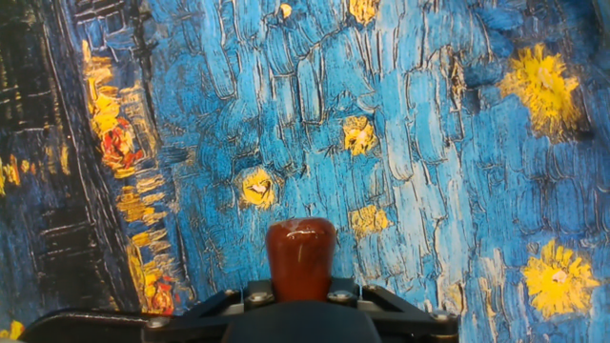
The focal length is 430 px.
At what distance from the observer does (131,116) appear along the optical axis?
0.27m

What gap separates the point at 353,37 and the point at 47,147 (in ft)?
0.68

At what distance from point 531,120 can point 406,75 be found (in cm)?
8.1

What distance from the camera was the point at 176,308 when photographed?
0.919 feet

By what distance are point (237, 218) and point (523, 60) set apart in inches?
7.94

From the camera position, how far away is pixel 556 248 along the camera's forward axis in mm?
272

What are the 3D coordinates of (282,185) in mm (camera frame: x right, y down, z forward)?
(-16, 11, 274)

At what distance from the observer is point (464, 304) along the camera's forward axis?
0.902 ft

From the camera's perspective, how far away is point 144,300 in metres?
0.28

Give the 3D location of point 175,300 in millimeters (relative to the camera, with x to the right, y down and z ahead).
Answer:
(-85, 86, 280)

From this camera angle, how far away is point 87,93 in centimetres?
27.4

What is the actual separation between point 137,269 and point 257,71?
0.15 meters

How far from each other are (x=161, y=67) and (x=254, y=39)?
61 millimetres

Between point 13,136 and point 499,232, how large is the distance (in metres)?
0.32

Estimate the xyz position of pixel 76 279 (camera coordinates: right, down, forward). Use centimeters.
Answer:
(-15.0, 7.3, 28.1)

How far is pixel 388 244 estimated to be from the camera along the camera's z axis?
274mm

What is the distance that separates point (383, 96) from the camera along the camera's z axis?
0.27 metres

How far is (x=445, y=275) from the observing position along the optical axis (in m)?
0.27
